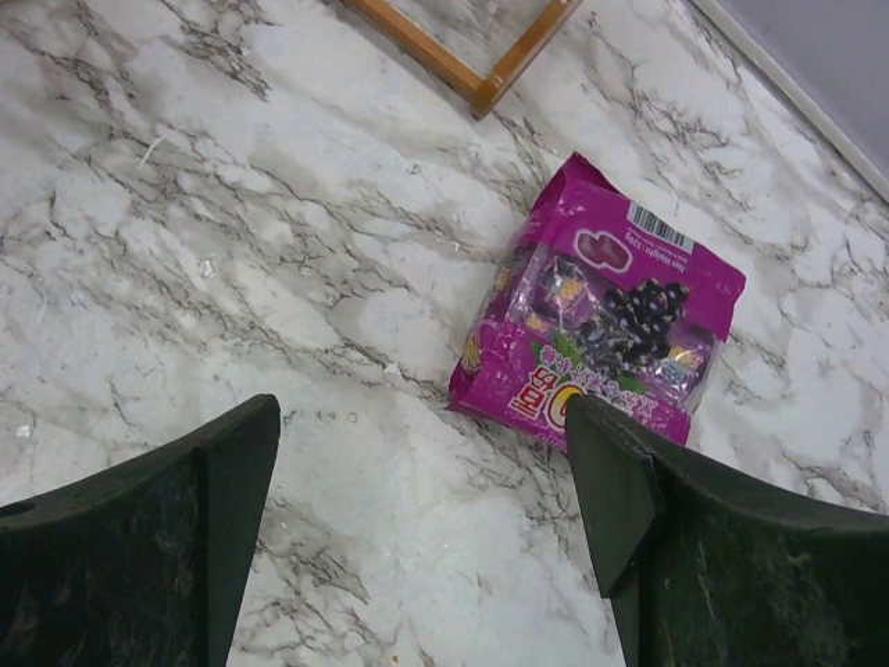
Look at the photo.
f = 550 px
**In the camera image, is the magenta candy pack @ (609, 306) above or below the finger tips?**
The magenta candy pack @ (609, 306) appears above the finger tips in the camera image.

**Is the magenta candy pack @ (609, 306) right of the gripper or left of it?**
The magenta candy pack @ (609, 306)? right.

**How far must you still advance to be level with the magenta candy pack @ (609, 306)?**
Looks like 124 mm.

